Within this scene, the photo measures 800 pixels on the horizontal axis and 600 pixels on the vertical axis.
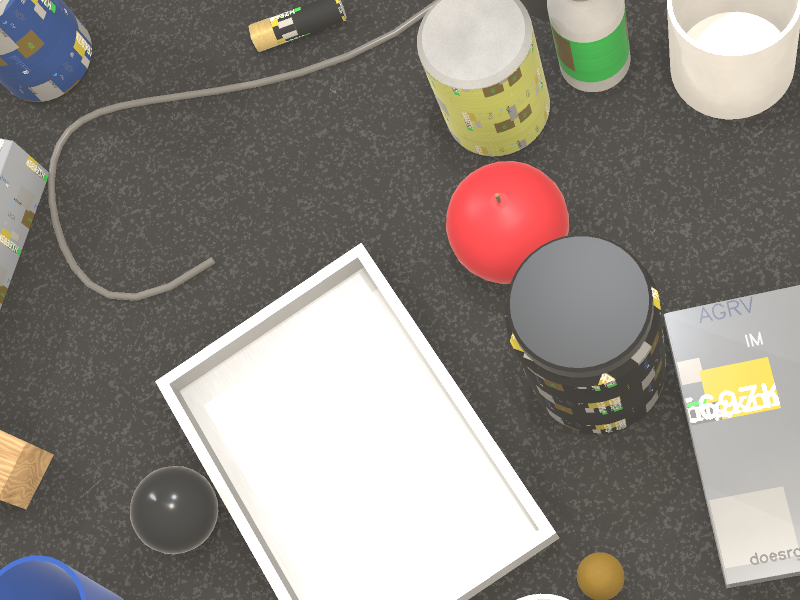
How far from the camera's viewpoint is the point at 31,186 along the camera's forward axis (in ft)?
3.250

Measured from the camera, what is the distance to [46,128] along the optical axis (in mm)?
1025

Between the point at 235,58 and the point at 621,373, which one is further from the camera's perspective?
the point at 235,58

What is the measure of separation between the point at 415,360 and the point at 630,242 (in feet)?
0.537

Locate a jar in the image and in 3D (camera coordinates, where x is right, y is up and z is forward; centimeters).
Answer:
[588,332], at (10.3, -1.8, 73.5)

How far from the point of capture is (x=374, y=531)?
86.9 centimetres

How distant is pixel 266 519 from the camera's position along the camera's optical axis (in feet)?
2.910

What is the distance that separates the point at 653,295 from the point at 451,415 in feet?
0.613

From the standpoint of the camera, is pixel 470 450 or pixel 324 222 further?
pixel 324 222

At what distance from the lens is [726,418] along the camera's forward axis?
2.709ft

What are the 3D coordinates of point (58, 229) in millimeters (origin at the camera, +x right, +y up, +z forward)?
(-251, 52, 989)

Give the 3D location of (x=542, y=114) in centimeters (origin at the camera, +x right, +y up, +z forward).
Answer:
(9.7, 12.7, 91.7)

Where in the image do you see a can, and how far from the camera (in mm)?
(485, 73), 836 mm

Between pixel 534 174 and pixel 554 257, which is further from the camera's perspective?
pixel 534 174

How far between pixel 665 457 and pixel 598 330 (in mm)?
152

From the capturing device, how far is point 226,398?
0.920 meters

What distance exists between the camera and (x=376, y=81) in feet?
3.204

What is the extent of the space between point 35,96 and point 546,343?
48.6cm

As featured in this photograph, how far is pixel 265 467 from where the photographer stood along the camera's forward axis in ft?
2.948
